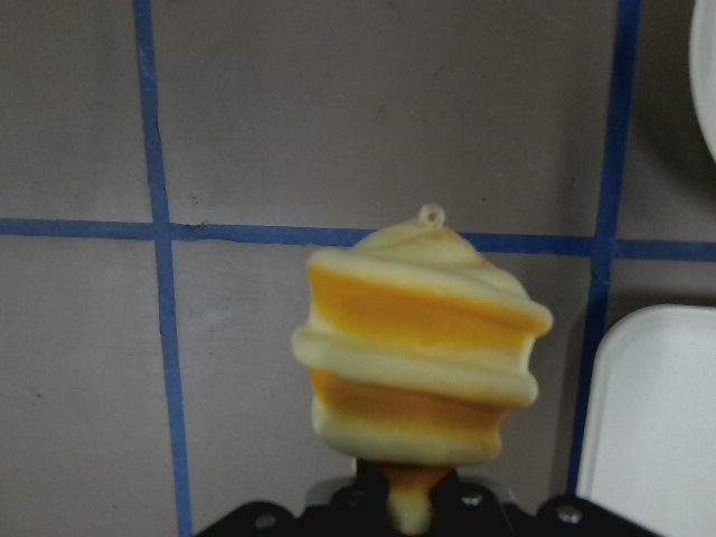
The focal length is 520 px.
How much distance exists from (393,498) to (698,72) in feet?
0.728

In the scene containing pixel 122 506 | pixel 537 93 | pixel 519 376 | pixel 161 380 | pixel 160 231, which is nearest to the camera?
pixel 519 376

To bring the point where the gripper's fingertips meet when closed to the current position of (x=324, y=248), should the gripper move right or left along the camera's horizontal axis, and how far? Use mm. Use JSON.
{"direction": "left", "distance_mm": 31}

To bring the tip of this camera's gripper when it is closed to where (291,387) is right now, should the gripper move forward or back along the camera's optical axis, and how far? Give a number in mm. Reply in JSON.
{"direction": "forward", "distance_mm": 148}

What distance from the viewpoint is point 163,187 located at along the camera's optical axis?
0.290 metres

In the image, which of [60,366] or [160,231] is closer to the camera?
[160,231]

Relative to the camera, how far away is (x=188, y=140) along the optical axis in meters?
0.282

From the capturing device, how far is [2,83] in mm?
290

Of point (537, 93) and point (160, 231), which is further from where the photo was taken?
point (160, 231)

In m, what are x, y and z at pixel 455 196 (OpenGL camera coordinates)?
(0.049, 0.037, -0.269)

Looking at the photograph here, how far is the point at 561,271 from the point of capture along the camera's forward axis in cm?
27.0

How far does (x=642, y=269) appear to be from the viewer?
26.4cm

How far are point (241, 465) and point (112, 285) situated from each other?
136 millimetres

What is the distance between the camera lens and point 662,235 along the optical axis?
0.259 m

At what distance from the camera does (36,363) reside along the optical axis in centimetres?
33.0

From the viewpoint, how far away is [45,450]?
1.132 ft

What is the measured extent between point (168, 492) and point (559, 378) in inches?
10.05

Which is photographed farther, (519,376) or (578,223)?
(578,223)

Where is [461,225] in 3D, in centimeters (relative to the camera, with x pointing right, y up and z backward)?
(5.3, 2.3, -27.2)

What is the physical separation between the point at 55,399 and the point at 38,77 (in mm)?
197

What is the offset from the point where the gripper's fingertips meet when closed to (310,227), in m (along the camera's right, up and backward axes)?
(-0.039, 0.080, -0.124)

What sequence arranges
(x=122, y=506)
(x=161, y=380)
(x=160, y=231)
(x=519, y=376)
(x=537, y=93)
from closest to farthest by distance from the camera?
(x=519, y=376) → (x=537, y=93) → (x=160, y=231) → (x=161, y=380) → (x=122, y=506)

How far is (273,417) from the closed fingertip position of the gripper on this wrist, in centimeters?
17.0

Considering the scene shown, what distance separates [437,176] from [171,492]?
0.862 ft

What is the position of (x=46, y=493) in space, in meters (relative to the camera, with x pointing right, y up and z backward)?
(-0.215, -0.154, -0.354)

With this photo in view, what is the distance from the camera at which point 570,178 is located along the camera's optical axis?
0.259m

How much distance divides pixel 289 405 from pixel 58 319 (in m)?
0.152
